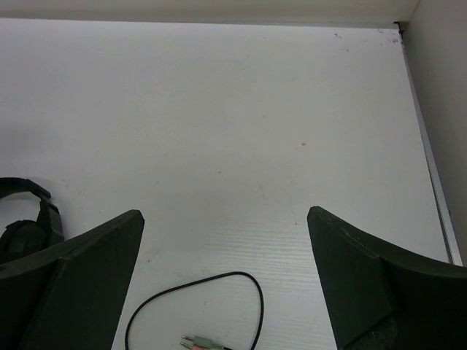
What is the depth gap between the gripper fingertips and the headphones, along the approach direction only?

Still 7.0 centimeters.

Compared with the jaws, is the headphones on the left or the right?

Left, as far as I can tell.

